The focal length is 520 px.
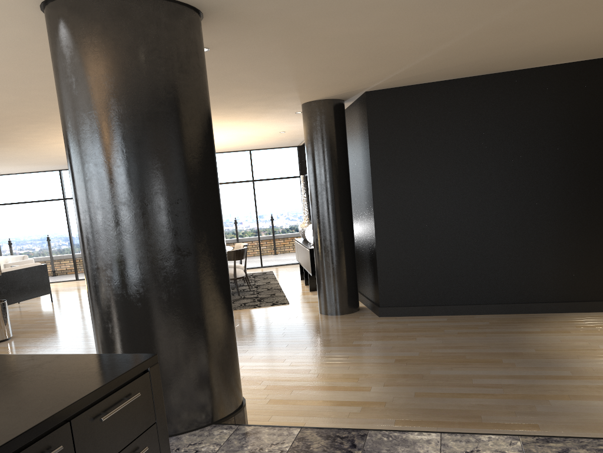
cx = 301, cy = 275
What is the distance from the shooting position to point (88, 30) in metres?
2.77

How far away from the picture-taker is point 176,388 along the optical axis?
3126mm

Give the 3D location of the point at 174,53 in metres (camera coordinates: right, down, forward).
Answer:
(-0.73, -1.27, 2.96)

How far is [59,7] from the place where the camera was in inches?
109

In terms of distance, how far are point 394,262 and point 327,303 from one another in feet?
3.50

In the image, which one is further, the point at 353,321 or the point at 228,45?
the point at 353,321

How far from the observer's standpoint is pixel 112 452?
161cm

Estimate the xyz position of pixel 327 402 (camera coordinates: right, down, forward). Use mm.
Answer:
(202, 971, 4008)

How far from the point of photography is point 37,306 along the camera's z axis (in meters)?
9.69

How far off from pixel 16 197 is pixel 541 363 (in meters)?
12.5

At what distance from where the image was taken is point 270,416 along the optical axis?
12.6 ft

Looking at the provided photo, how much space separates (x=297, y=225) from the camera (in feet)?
40.3

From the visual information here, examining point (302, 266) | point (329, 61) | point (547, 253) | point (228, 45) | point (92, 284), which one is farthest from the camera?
point (302, 266)

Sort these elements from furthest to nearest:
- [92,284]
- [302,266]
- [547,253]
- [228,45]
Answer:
[302,266] > [547,253] > [228,45] > [92,284]

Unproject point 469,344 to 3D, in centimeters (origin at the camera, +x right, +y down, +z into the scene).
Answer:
(165, 67, 513)

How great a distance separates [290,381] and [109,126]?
8.55ft

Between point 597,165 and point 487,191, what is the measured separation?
3.78 ft

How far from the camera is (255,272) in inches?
460

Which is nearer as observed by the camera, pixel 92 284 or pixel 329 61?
pixel 92 284

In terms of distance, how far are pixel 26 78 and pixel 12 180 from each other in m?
9.59

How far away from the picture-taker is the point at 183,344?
3121 millimetres

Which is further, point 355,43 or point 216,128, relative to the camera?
point 216,128

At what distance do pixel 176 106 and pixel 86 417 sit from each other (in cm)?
203
